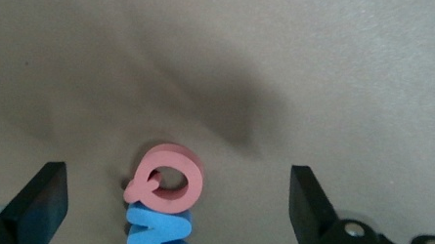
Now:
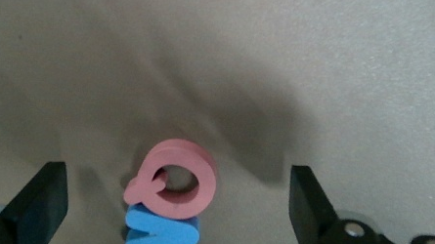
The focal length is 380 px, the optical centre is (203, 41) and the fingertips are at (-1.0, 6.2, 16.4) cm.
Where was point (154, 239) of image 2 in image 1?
[153, 232]
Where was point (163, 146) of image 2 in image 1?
[156, 151]
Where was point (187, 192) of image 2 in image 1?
[178, 190]
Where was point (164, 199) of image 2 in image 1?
[159, 196]
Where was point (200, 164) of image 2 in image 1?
[188, 164]
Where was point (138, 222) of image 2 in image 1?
[137, 218]
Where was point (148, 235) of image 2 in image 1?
[147, 229]
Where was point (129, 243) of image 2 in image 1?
[131, 237]
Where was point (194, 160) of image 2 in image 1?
[182, 162]
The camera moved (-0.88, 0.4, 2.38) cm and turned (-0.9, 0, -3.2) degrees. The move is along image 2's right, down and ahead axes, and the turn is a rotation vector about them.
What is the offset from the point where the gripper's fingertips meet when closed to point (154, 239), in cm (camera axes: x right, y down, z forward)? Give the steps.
In image 1: (153, 232)
Lens distortion: small
With the camera's turn undone = (153, 232) rotated by (0.9, 0, 3.2) degrees = (143, 222)
Shift in y = 222 - 239 = -17 px
Pixels from centre = 222 - 41 = 181 px
Depth = (focal length * move down - pixels from centre * move ahead) / shift = (380 * 0.4 - 181 * 2.38) / (-17) = (152 - 430.78) / (-17) = -278.78 / (-17) = 16.4 cm
Right of the camera ~ -2.1 cm
Down from the camera ~ 8.7 cm
Offset = (right, down, depth) - fingertips = (-2.1, 8.7, 16.4) - (-1.0, 6.2, 16.4) = (-1.1, 2.5, 0.0) cm
Between the fingers? no
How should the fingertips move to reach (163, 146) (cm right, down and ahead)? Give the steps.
In image 1: (156, 151)
Lens distortion: small
With the camera's turn undone = (156, 151) rotated by (0.9, 0, 3.2) degrees = (150, 142)
Shift in x = 150 - 163 = -13 px
Pixels from centre = 150 - 203 = -53 px
Depth = (focal length * move right - pixels from centre * move ahead) / shift = (380 * (-0.88) - (-53) * 2.38) / (-13) = (-334.4 - (-126.14)) / (-13) = -208.26 / (-13) = 16.0 cm
Right of the camera = (x - centre x) * depth / focal length = (163 - 203) * 16.0 / 380 = -1.7 cm
Down from the camera = (y - centre y) * depth / focal length = (146 - 41) * 16.0 / 380 = 4.4 cm
Offset = (right, down, depth) - fingertips = (-1.7, 4.4, 16.0) - (-1.0, 6.2, 16.4) = (-0.7, -1.8, -0.4) cm
Between the fingers? maybe
